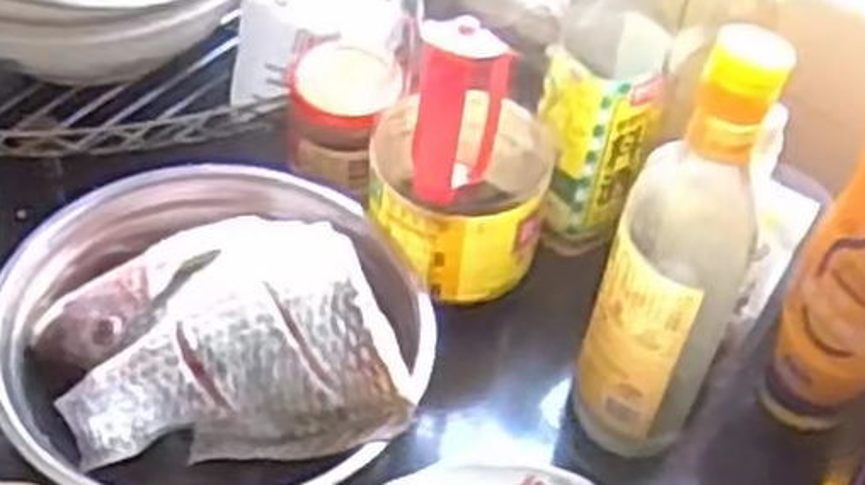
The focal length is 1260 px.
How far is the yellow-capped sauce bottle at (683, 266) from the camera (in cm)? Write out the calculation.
Edges: (753, 25), (622, 457)
True size ≈ 21.9 cm
Size in pixels = sqrt((753 - 622)^2 + (457 - 25)^2) = 451 px
Depth = focal length * true size / size in pixels = 1260 * 21.9 / 451 = 61.2 cm
